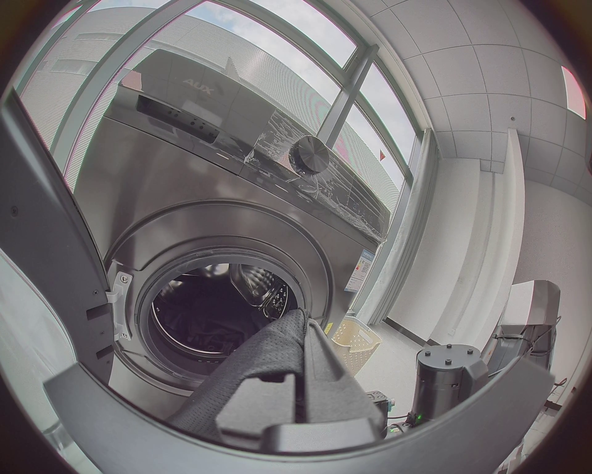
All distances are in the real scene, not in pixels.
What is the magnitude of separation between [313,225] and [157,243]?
0.235 metres

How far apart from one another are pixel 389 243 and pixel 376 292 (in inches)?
24.21

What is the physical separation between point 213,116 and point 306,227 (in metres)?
0.209

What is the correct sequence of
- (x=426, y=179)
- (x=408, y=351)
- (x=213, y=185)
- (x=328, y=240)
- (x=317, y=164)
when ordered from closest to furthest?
(x=213, y=185), (x=317, y=164), (x=328, y=240), (x=408, y=351), (x=426, y=179)

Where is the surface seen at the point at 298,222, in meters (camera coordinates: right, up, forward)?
(0.005, 0.022, 0.257)

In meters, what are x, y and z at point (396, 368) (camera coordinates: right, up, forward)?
(0.831, -1.094, 0.938)

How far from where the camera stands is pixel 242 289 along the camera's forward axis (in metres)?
0.546

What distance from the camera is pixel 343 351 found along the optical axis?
0.551 metres

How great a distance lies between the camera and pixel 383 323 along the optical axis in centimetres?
195.7

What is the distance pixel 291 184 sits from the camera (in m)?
0.228

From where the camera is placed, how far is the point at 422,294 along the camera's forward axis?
1.756 metres

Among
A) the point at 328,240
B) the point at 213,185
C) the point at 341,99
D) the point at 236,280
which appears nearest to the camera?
the point at 213,185

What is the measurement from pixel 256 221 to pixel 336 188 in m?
0.150

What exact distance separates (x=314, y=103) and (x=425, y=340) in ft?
9.533

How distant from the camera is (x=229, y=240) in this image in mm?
218

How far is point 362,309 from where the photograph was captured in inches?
67.29

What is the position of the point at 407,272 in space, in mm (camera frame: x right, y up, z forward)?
(1541, -507, 1909)

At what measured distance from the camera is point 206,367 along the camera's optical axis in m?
0.270

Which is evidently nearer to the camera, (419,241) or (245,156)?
(245,156)

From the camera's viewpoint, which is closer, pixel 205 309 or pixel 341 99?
pixel 205 309

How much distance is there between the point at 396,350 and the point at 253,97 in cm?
206.9

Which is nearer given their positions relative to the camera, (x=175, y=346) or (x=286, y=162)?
(x=286, y=162)

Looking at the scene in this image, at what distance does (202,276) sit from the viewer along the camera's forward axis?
1.530 feet
